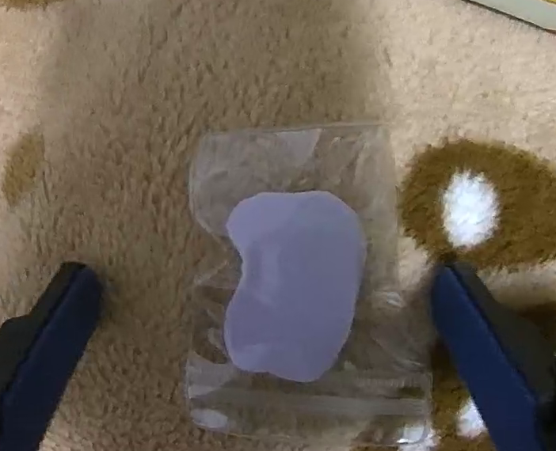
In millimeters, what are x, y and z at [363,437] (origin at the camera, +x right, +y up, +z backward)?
(22, -56, -118)

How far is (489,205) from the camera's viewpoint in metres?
0.119

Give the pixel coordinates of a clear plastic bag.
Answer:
(292, 286)

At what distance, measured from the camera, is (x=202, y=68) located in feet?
0.403

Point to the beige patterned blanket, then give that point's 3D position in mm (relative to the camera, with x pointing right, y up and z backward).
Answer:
(114, 63), at (-46, 44, -126)

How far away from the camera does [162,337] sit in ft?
0.389

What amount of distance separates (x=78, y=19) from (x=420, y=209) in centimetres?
11.2

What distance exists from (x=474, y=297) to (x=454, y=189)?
3.3cm

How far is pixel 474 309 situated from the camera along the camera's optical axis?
9.4 centimetres

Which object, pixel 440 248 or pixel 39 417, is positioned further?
pixel 440 248

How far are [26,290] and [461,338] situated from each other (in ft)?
0.361

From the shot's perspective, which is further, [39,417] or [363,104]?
[363,104]

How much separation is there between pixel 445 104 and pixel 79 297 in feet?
0.334

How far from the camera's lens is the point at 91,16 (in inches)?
5.06

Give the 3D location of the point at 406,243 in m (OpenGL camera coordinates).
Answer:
(0.032, -0.005, -0.118)

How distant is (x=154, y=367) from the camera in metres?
0.118

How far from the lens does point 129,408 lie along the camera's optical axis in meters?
0.118

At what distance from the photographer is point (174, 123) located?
4.81 inches
